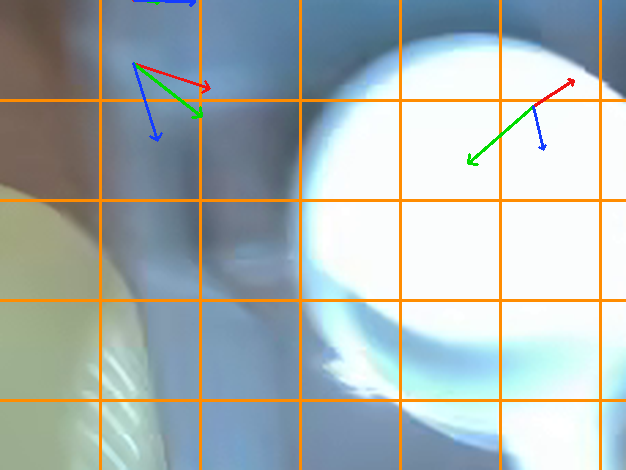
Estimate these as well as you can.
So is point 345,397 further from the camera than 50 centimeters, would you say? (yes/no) No
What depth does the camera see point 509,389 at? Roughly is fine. The depth of point 509,389 is 31 centimeters.
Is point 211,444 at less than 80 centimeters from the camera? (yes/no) Yes
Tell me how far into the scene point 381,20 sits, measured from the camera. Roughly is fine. The camera sees point 381,20 at a depth of 37 centimeters.
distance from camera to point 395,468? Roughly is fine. The z-distance from the camera to point 395,468 is 35 centimeters.
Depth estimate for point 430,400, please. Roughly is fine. The photo places point 430,400 at a depth of 29 centimeters.
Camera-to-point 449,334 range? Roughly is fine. The z-distance from the camera to point 449,334 is 31 centimeters.
